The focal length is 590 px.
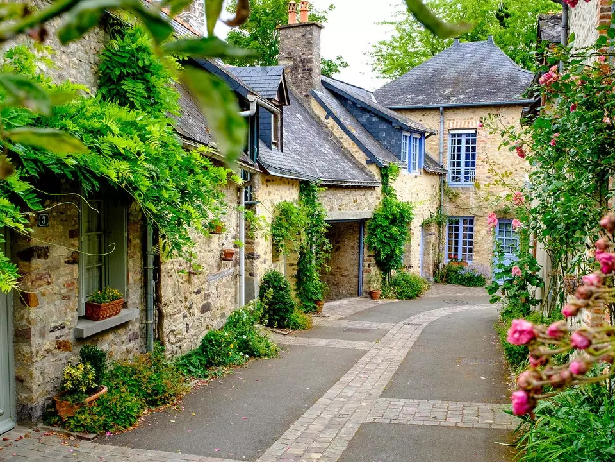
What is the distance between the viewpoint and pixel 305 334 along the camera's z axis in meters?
11.7

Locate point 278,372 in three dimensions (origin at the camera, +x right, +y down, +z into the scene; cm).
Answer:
(-43, 212, 889)

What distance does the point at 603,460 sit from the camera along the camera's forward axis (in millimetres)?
3976

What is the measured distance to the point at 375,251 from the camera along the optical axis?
1777 centimetres

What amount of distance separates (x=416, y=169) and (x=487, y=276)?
5147 mm

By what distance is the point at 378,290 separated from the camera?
58.0 feet

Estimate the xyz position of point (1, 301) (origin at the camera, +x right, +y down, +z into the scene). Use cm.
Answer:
(-300, 70, 591)

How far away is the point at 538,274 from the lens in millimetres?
10828

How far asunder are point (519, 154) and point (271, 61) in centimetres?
2218

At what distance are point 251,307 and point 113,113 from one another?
20.7 feet

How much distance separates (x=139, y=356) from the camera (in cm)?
768

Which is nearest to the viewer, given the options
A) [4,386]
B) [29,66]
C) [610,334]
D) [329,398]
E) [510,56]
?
[610,334]

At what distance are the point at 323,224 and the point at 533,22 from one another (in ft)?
64.9

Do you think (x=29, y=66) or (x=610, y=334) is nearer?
(x=610, y=334)

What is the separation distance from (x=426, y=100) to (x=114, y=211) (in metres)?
16.7

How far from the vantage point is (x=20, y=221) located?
5.11 meters

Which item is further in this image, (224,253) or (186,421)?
(224,253)

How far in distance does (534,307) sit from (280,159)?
19.7 feet

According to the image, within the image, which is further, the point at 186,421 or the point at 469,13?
the point at 469,13

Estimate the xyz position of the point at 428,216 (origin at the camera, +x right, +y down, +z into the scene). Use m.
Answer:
(4.42, -0.53, 21.42)

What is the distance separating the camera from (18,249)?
5911 millimetres

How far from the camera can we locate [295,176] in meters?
12.7

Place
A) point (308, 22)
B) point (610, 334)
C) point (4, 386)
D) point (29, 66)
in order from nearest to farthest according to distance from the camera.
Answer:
point (610, 334), point (29, 66), point (4, 386), point (308, 22)
